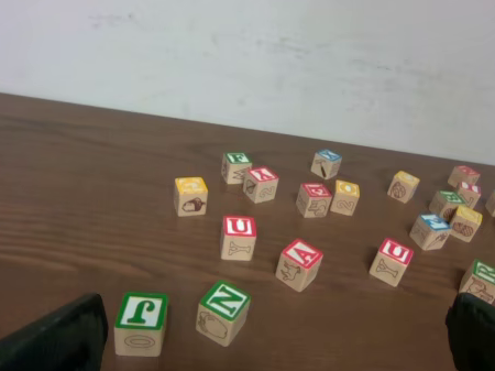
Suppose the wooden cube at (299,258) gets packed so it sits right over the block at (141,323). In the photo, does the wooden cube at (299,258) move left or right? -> left
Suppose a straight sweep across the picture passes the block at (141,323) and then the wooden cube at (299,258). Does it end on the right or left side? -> right
